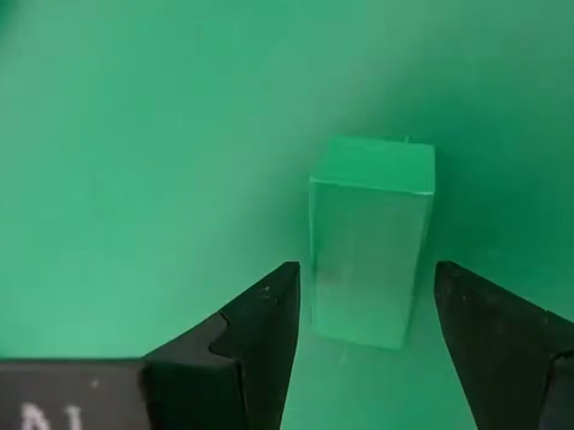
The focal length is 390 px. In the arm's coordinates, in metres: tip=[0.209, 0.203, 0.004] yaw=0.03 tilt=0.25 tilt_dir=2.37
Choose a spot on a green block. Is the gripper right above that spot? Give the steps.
Green block: at (370, 239)
Where the gripper would land: (366, 286)
Offset right in the image ≈ 0.001 m
Offset up in the image ≈ 0.015 m
Image right, in the arm's axes = (cos(yaw), sin(yaw)) = (cos(0.03), sin(0.03)) = (1.000, 0.030)
Image up, in the arm's axes = (-sin(yaw), cos(yaw)) = (-0.030, 1.000)
Move = offset right · image right + offset up · image up = 0.001 · (1.000, 0.030) + 0.015 · (-0.030, 1.000) = (0.001, 0.015) m
New position = tip + move = (0.209, 0.203) + (0.001, 0.015) = (0.210, 0.218) m
Distance to move = √(0.001² + 0.015²) = 0.015 m
Lined up (within 0.02 m)? 0.015 < 0.02, so yes
